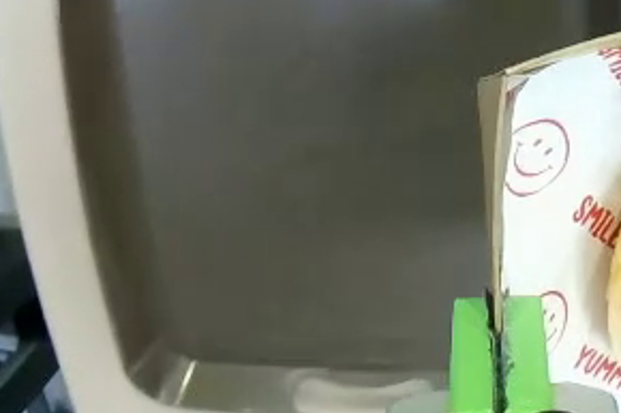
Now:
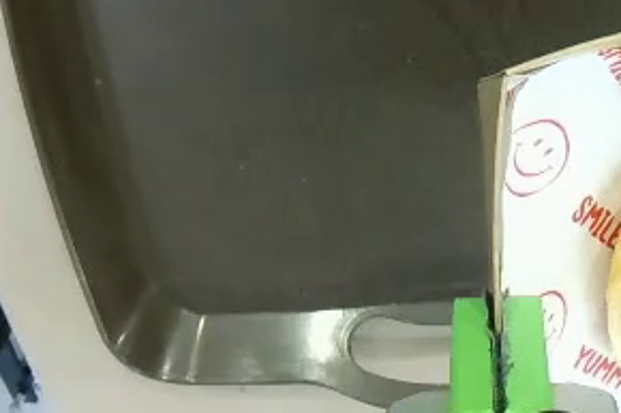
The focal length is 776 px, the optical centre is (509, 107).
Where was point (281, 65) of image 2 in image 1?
[253, 200]
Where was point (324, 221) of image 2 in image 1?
[278, 306]
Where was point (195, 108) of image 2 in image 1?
[197, 222]
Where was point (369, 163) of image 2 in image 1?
[309, 270]
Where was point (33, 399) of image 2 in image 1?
out of view
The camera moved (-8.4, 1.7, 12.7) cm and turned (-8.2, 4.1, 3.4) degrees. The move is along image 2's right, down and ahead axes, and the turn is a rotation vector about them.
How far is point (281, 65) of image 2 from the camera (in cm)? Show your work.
Same point in image 1: (253, 200)
Lens distortion: too large to triangulate
Estimated depth ≈ 26.7 cm
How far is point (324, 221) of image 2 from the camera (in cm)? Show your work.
Same point in image 1: (278, 306)
Lens distortion: too large to triangulate
Estimated depth ≈ 29.3 cm
